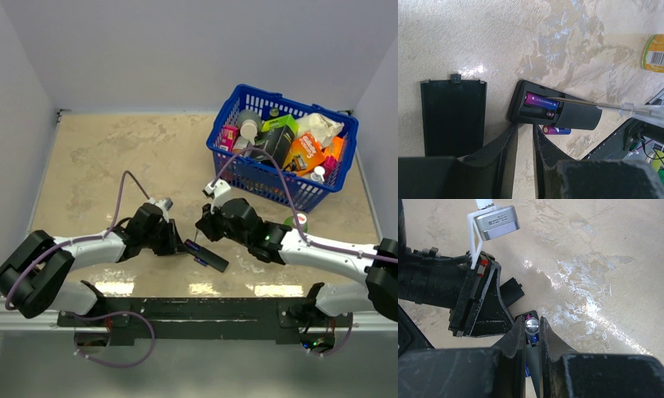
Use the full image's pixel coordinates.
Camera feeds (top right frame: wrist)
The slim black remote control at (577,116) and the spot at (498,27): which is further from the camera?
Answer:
The slim black remote control at (577,116)
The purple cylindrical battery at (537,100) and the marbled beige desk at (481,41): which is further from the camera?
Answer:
The purple cylindrical battery
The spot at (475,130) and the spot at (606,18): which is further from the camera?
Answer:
The spot at (606,18)
